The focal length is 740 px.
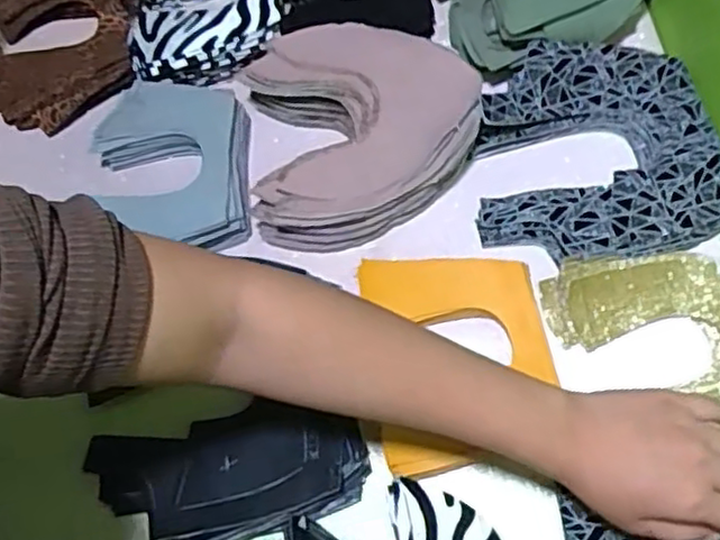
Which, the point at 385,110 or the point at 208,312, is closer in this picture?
the point at 208,312

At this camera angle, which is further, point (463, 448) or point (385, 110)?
point (385, 110)

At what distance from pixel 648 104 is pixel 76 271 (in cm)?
48.5

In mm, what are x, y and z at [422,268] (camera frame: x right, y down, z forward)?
(48, -1, 565)

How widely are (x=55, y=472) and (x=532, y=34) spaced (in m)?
0.492

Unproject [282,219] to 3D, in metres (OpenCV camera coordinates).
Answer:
(-0.059, -0.039, 0.563)

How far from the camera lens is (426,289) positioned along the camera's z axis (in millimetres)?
560

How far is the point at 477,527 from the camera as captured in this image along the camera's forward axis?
437 millimetres

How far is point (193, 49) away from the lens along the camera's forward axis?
2.056ft

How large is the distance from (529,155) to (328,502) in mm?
323

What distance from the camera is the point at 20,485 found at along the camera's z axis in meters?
0.520

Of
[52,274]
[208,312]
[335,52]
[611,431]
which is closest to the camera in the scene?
[52,274]

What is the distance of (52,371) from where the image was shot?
0.296 meters

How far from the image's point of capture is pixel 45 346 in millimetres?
285

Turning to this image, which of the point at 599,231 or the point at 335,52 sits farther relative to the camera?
the point at 335,52

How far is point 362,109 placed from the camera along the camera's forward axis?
0.594 meters

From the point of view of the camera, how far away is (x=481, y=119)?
1.914 feet

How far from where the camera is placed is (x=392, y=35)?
60.8cm

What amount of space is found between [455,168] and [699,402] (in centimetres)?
24.7

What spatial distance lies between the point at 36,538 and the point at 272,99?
1.219 feet

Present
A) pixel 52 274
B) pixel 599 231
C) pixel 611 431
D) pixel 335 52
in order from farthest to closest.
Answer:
pixel 335 52 > pixel 599 231 > pixel 611 431 > pixel 52 274

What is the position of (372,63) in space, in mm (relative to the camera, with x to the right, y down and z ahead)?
(10, -169, 603)

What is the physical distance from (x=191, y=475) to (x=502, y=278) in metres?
0.261
